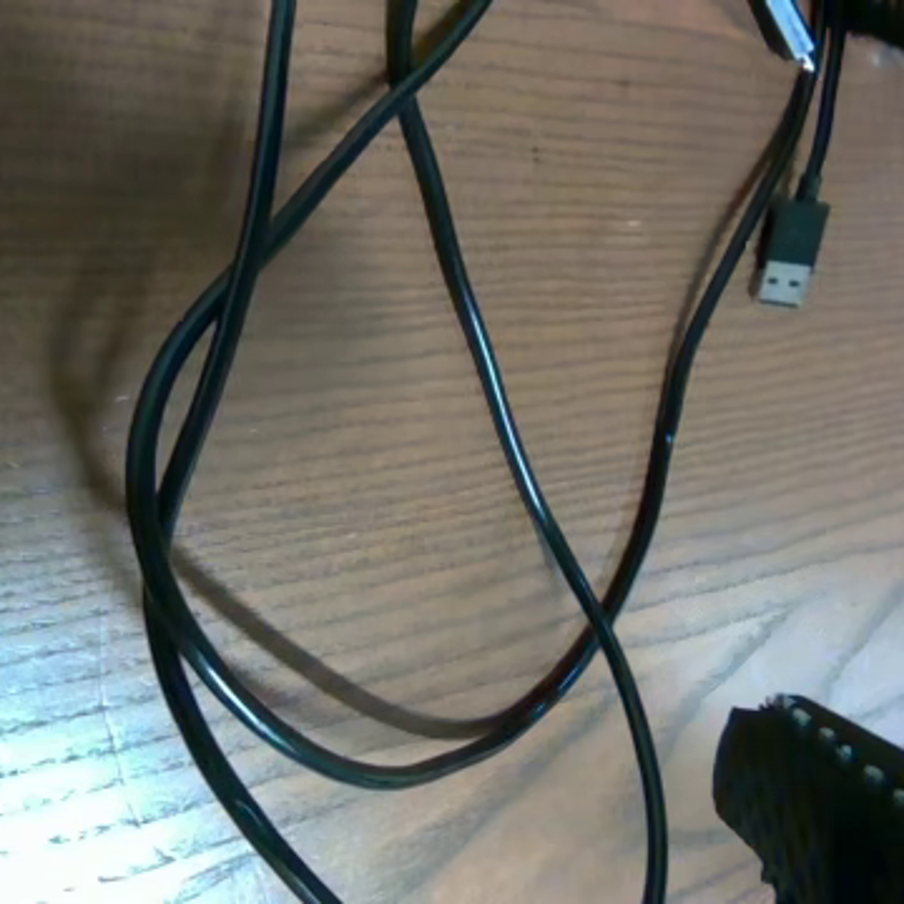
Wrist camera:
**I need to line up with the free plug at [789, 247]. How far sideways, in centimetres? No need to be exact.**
13 centimetres to the right.

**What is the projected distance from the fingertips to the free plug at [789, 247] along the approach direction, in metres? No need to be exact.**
About 0.18 metres.

